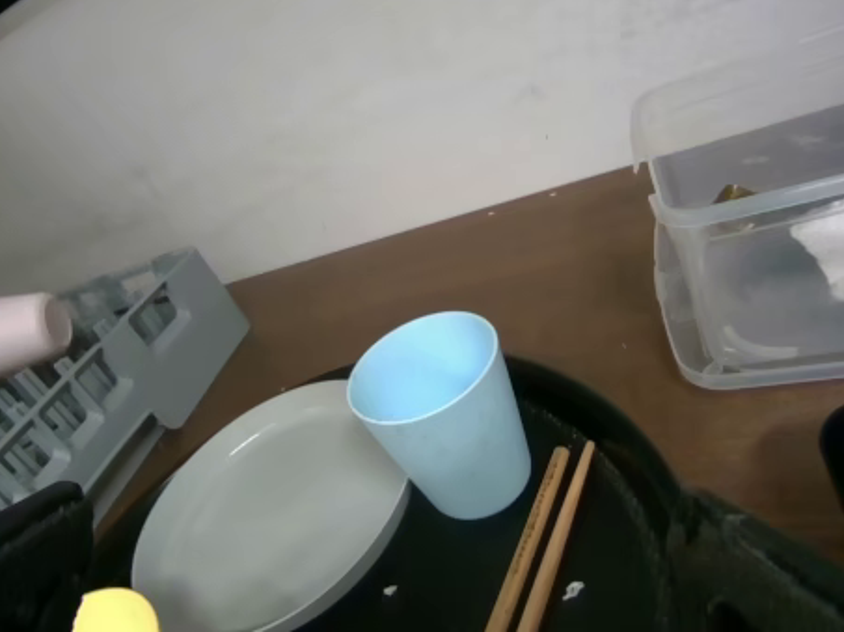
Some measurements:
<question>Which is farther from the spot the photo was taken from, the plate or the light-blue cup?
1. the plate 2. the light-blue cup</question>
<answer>1</answer>
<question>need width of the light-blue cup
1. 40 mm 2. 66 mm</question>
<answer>2</answer>
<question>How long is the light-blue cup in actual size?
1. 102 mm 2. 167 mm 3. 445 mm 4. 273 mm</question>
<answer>1</answer>
